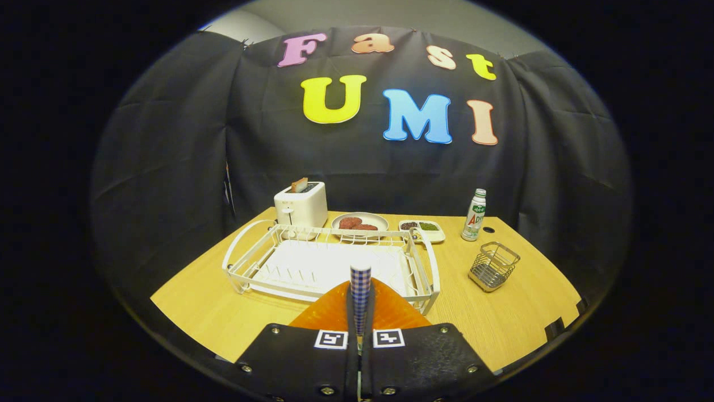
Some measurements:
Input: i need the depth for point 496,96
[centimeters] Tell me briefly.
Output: Seen from the camera, point 496,96 lies at a depth of 68.9 cm.
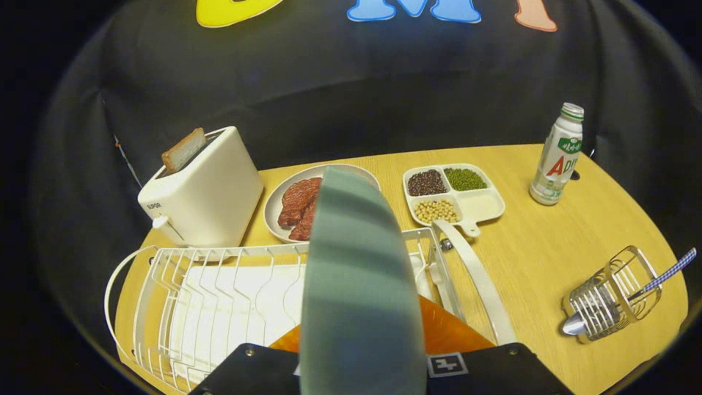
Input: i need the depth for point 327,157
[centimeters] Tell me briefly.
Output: Seen from the camera, point 327,157 lies at a depth of 61.4 cm.
